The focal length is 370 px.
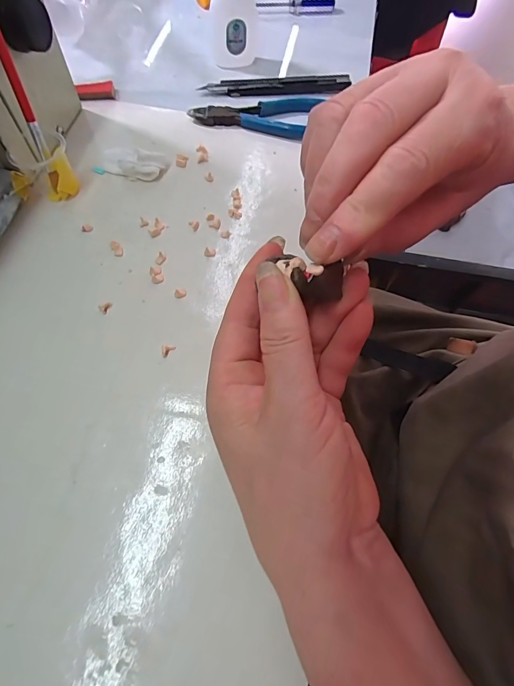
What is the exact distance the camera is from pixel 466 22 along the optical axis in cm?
112.3

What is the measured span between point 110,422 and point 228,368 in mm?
85

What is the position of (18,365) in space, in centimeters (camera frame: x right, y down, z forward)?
(-14.3, 1.4, 22.1)

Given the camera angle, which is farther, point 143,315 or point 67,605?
point 143,315

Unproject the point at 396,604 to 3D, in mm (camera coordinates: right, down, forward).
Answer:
(57, 107, 151)

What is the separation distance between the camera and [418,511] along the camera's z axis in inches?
10.22

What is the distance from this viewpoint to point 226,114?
0.32 m

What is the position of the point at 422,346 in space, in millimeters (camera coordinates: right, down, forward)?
(180, 4, 400)

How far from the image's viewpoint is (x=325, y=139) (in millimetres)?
149

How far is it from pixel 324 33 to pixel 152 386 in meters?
0.47

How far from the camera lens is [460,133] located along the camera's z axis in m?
0.13

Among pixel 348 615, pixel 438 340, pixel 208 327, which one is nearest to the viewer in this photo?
pixel 348 615

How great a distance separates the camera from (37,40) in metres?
0.24

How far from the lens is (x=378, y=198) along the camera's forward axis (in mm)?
135

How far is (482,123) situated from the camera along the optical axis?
134mm

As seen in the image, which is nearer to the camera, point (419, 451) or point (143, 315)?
point (143, 315)

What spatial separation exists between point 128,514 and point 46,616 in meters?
0.05

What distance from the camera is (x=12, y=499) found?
0.19 meters

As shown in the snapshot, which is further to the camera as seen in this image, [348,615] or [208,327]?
[208,327]

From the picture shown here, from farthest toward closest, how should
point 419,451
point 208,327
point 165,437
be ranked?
point 419,451 > point 208,327 > point 165,437

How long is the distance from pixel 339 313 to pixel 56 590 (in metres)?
0.18

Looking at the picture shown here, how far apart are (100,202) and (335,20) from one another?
1.185 feet

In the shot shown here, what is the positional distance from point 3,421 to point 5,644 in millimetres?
103
